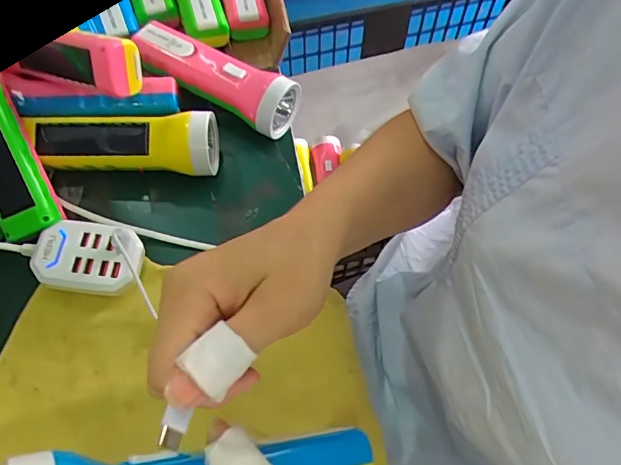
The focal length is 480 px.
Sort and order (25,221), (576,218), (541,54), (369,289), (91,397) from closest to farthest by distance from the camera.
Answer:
(576,218)
(541,54)
(91,397)
(25,221)
(369,289)

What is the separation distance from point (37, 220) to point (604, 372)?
0.377m

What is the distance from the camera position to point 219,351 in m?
0.186

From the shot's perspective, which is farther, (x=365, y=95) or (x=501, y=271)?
(x=365, y=95)

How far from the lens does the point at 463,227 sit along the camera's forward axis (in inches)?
12.13

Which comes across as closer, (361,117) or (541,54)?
(541,54)

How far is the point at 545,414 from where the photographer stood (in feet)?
0.787

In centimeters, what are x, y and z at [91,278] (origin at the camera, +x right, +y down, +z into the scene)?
(-15.9, 3.4, 35.0)

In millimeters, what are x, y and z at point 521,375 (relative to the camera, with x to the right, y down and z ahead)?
(111, 75, 254)

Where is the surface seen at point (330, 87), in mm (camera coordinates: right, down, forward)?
(40, -288, 953)

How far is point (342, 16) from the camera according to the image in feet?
2.752

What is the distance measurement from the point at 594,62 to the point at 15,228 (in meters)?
0.392

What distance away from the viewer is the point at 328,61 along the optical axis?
93.9 cm

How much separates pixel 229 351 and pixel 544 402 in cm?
16.3

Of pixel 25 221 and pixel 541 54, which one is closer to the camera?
pixel 541 54

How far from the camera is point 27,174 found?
368 millimetres

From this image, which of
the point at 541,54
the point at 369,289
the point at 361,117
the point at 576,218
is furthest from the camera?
the point at 361,117

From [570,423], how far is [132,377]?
271 millimetres

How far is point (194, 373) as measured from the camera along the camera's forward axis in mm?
183

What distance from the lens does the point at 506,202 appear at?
269 mm

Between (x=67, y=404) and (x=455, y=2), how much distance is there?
884 millimetres

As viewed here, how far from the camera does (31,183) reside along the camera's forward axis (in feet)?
1.208
